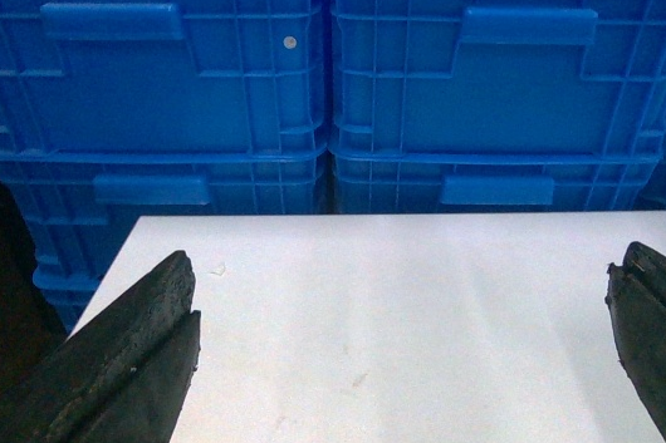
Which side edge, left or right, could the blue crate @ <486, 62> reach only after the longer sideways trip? Left
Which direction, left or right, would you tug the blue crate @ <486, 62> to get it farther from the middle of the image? Right
